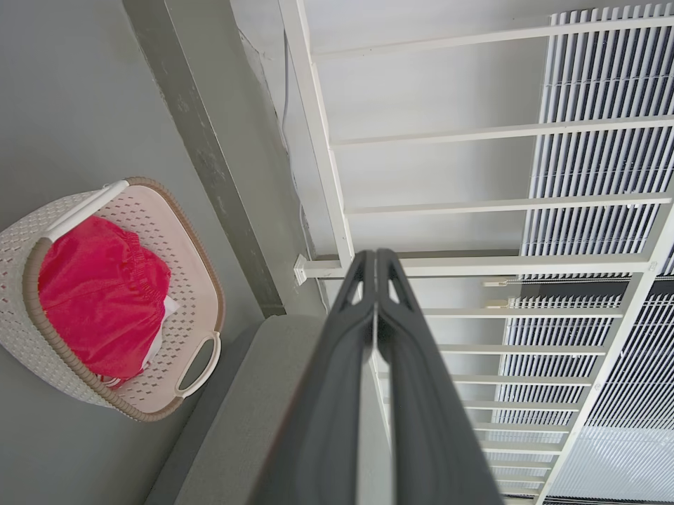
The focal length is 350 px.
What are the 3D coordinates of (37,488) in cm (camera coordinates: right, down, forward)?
(-36.9, 29.2, 42.8)

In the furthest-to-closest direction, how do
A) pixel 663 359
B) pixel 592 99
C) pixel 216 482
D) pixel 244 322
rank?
pixel 663 359 → pixel 244 322 → pixel 592 99 → pixel 216 482

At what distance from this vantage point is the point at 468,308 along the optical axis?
112.4 centimetres

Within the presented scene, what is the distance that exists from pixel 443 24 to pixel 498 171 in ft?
1.436

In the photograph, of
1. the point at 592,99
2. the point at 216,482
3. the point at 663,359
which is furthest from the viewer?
the point at 663,359

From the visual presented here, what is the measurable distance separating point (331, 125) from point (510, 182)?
1.877 feet

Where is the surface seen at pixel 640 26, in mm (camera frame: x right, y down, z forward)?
(561, -420, 554)

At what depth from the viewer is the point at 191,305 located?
59.0 centimetres

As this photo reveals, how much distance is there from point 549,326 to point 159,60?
1272 millimetres

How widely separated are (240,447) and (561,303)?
98.7 centimetres

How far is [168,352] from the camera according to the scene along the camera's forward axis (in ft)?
1.790

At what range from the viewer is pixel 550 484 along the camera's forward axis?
148.9cm

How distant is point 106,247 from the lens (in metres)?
0.462

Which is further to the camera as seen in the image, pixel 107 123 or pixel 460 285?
pixel 460 285

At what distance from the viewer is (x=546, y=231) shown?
2.891 ft

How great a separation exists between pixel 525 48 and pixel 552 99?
0.209 meters

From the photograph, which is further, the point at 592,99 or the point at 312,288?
the point at 312,288

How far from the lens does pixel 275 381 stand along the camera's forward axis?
650 millimetres

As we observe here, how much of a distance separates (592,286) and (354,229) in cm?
76.7

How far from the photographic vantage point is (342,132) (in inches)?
40.47

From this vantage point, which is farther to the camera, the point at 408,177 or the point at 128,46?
the point at 408,177

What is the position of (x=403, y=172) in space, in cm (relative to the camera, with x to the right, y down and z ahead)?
(20.9, -25.2, 106.1)

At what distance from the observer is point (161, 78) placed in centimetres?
63.3
